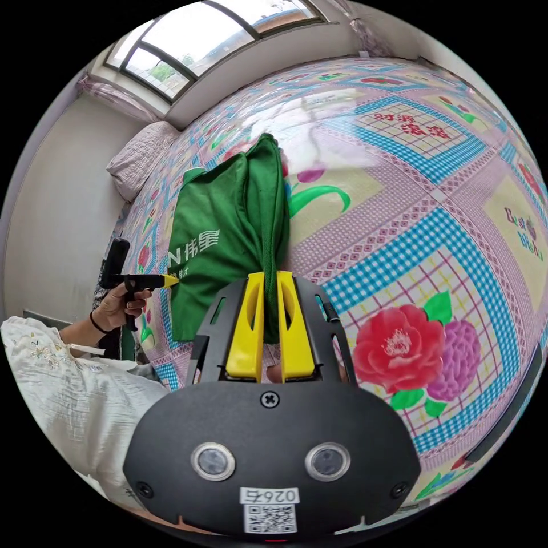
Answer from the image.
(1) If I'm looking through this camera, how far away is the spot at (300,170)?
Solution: about 0.243 m
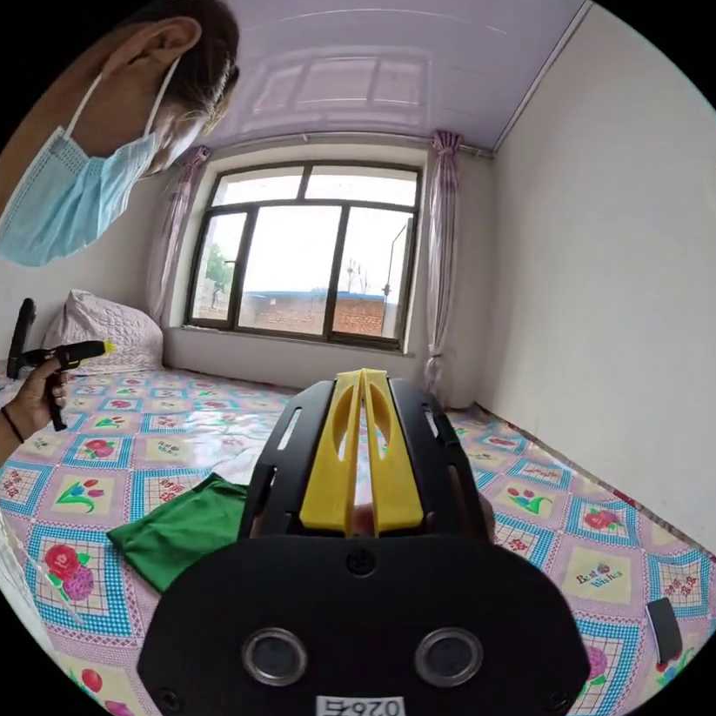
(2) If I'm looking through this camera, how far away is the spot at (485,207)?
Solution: about 1.886 m
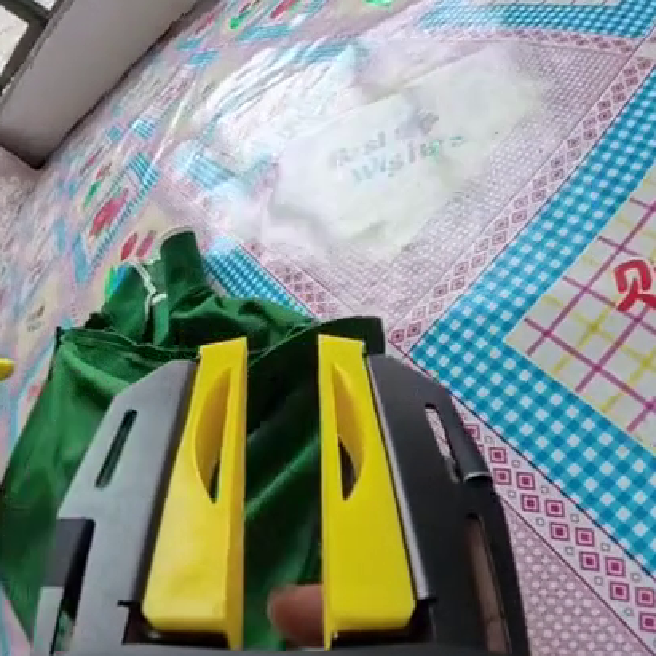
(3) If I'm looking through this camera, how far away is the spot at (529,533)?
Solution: about 0.209 m
